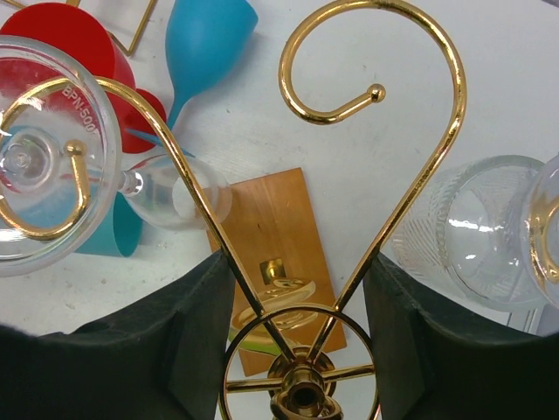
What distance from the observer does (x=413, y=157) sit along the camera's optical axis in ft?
1.493

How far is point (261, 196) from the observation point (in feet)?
1.409

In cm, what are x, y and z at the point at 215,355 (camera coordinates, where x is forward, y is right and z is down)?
(11.7, -1.9, 4.4)

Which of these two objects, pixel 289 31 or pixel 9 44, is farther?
pixel 289 31

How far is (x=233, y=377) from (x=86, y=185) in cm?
38.2

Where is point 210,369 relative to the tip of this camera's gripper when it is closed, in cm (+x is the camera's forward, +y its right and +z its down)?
(-3.8, -2.7, 2.8)

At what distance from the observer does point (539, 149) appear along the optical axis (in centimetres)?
46.1

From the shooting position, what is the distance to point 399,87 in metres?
0.455

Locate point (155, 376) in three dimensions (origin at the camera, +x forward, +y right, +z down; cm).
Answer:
(7.0, -2.3, 3.0)

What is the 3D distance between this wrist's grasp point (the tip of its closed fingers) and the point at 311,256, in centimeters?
28.4

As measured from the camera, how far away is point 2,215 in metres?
0.115

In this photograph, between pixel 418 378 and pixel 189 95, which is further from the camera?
pixel 189 95

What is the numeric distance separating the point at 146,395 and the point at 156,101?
16.60 inches

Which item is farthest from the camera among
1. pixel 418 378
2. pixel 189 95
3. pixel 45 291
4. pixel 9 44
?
pixel 45 291

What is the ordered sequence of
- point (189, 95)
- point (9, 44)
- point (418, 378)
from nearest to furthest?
1. point (418, 378)
2. point (9, 44)
3. point (189, 95)

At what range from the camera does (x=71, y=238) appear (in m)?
0.116

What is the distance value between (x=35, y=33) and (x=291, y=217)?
27.5 cm

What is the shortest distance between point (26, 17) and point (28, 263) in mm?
251

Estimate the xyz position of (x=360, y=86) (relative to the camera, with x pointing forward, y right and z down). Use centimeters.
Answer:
(45.4, 9.8, -15.0)

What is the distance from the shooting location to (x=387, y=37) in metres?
0.455

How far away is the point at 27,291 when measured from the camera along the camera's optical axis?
17.28 inches

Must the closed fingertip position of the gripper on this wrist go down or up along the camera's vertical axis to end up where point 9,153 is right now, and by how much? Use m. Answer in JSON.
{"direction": "up", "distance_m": 0.035}

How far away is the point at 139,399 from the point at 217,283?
0.054m

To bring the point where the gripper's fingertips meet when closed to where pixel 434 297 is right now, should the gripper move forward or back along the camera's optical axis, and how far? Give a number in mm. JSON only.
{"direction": "back", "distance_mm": 57}

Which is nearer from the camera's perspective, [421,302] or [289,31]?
[421,302]

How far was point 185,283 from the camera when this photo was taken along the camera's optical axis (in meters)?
0.107

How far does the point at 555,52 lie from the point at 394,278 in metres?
0.531
